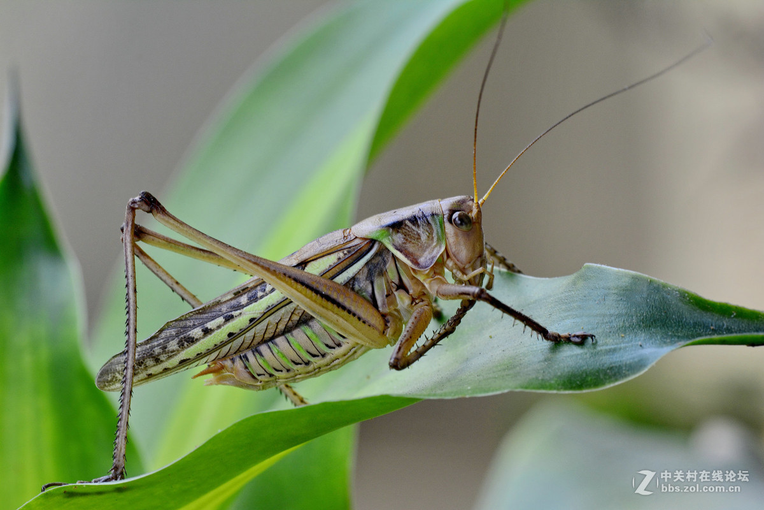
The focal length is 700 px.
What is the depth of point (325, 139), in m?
0.089
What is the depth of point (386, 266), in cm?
7.8
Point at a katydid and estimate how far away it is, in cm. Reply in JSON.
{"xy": [318, 296], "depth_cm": 7.3}
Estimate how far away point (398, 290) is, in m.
0.078
